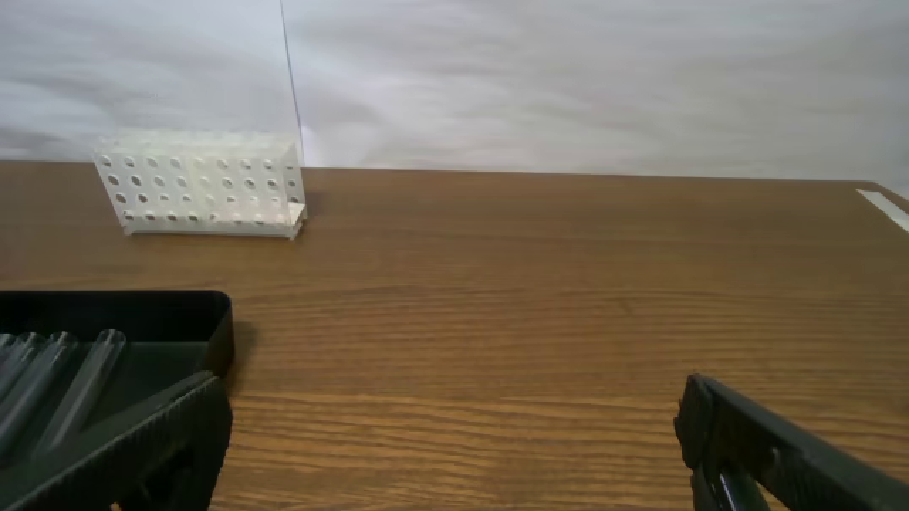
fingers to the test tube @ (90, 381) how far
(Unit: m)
The test tube @ (90, 381) is 0.331 metres away.

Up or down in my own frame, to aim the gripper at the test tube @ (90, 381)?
Shift down.

